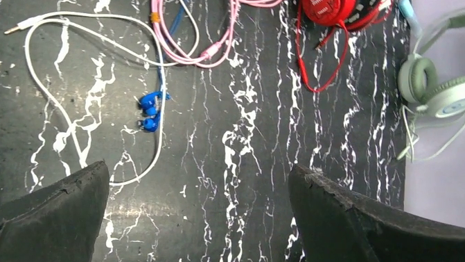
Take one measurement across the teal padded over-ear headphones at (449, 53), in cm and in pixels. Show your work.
Actual span ≈ 22.0 cm
Opposite edges: (449, 13), (449, 116)
Span in the image = 116 - 13 = 103 px
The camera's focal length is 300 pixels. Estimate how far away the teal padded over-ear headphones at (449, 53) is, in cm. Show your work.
Depth = focal length * actual span / span in the image = 300 * 22.0 / 103 = 64.1 cm
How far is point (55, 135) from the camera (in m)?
0.309
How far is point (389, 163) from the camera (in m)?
0.668
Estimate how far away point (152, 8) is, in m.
0.360
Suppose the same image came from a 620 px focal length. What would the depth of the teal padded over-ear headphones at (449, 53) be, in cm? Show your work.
Depth = focal length * actual span / span in the image = 620 * 22.0 / 103 = 132.4 cm
